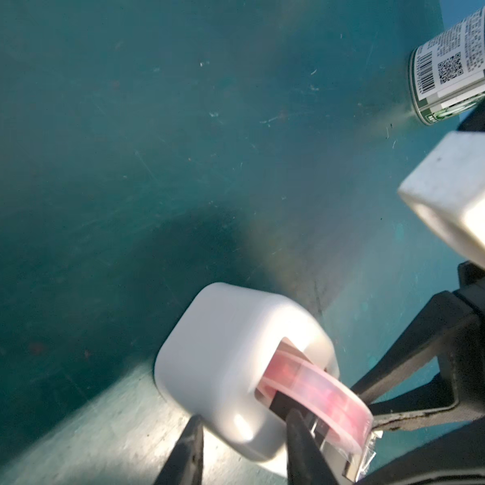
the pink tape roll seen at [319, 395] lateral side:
right
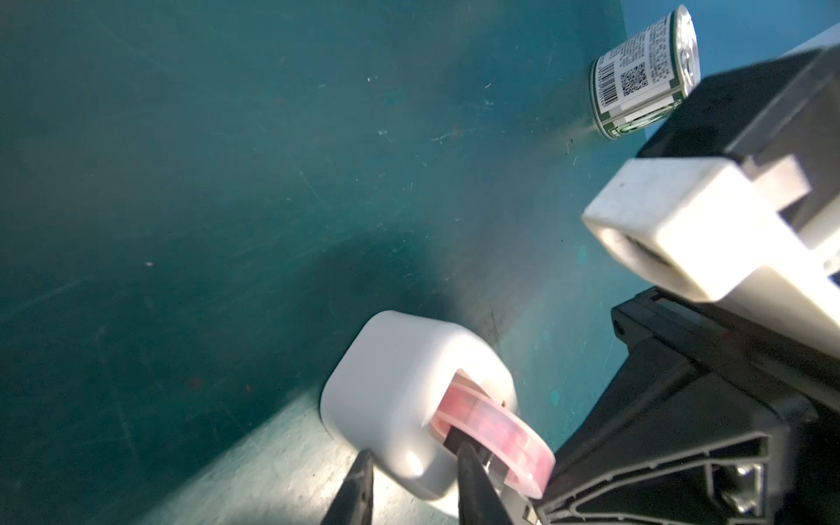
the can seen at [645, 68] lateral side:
right
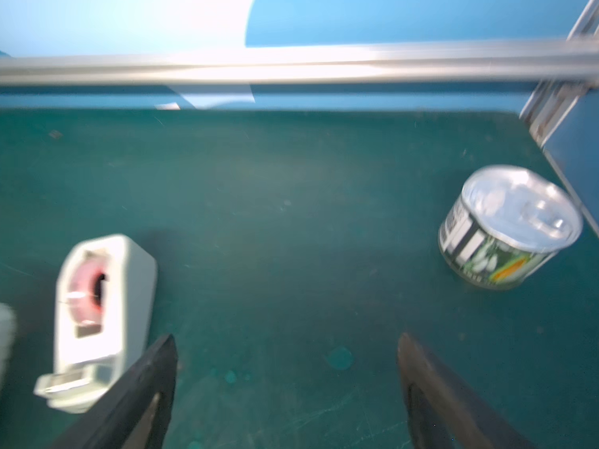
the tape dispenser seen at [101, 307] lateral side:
left
